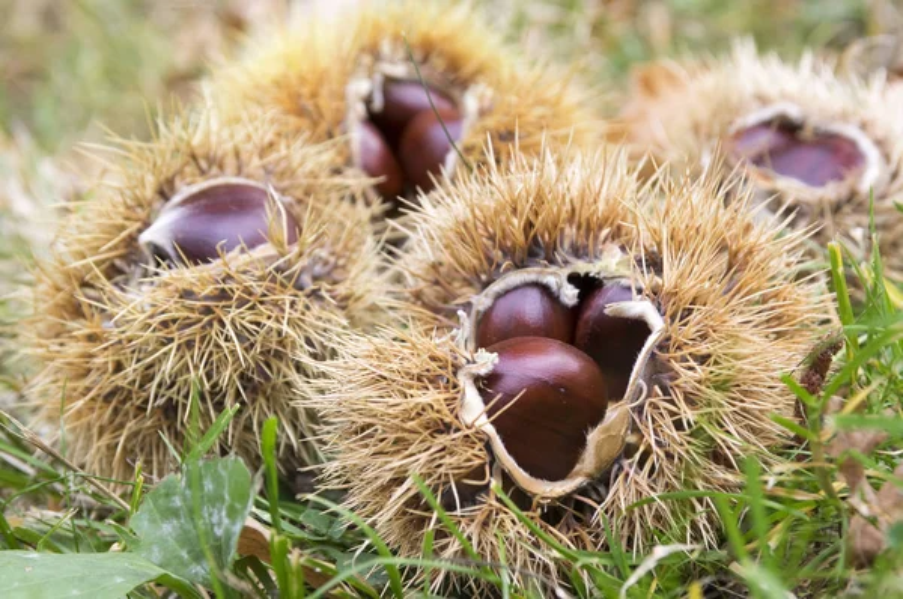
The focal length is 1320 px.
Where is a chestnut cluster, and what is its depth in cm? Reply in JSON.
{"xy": [556, 370], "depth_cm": 22.1}
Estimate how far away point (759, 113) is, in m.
0.31
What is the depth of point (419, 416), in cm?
22.4
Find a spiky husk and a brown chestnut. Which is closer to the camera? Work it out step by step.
Spiky husk: pixel (684, 395), depth ≈ 22.2 cm
Brown chestnut: pixel (215, 221), depth ≈ 25.8 cm
Depths: 22.2 < 25.8
Closer to the camera: spiky husk
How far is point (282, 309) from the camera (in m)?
0.25
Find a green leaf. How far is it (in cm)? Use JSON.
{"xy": [196, 519], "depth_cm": 21.1}
